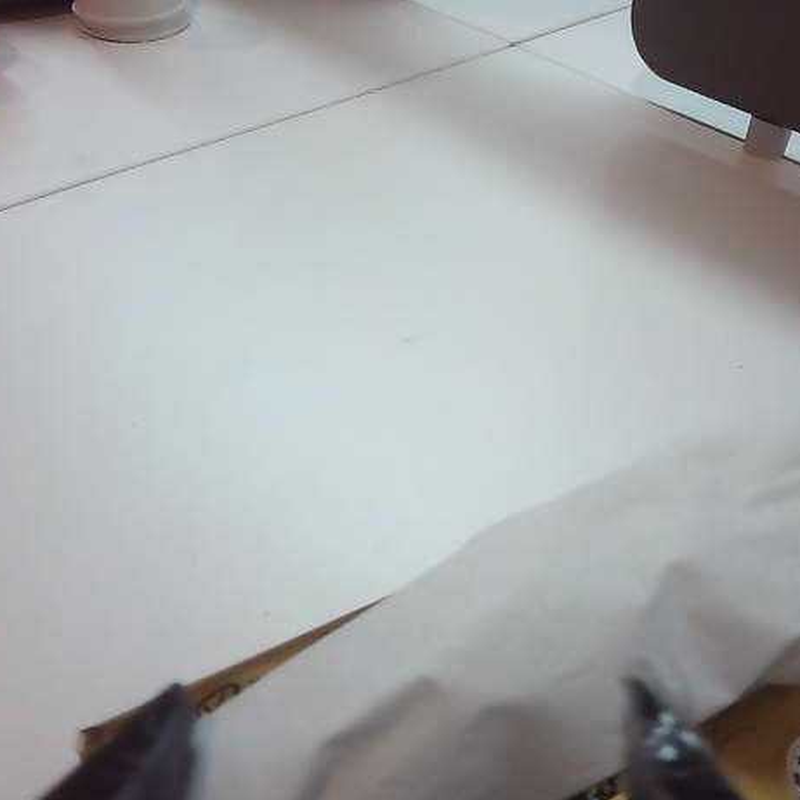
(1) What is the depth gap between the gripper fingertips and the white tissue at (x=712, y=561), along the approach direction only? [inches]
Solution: 1.0 in
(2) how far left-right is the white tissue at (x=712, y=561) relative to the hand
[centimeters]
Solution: right by 4.2 cm
